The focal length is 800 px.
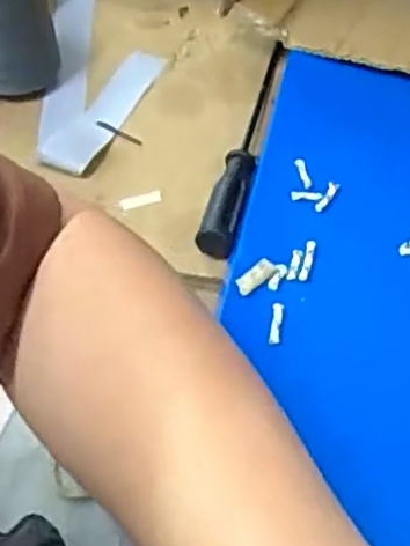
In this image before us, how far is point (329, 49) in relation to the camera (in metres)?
0.627

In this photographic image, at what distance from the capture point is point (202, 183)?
0.564 meters

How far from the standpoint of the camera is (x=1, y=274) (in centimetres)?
29.3

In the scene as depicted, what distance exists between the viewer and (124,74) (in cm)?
64.3

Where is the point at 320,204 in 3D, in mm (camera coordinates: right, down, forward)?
(77, -46, 527)

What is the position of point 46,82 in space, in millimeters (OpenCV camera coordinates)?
(-124, -150, 631)

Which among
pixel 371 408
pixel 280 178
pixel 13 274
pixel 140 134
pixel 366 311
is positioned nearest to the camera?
pixel 13 274

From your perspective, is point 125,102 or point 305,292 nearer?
point 305,292

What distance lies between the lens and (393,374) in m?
0.444

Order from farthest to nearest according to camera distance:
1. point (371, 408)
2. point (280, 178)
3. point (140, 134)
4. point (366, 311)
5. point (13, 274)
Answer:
1. point (140, 134)
2. point (280, 178)
3. point (366, 311)
4. point (371, 408)
5. point (13, 274)

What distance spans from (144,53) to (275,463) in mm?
486

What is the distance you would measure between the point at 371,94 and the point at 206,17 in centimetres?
17.8

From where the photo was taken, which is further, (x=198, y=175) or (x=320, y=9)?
(x=320, y=9)

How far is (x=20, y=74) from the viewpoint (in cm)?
60.4

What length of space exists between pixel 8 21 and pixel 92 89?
85 mm

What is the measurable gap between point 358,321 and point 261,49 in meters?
0.305

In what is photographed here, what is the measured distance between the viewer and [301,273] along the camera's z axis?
0.492 m

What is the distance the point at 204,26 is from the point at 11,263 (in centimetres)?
44.8

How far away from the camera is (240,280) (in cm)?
48.4

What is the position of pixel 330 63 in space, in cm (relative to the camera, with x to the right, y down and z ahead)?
(10.0, -16.7, 61.9)

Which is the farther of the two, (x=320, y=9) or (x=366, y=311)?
(x=320, y=9)

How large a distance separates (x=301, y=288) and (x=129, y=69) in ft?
0.878

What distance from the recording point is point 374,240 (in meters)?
0.510
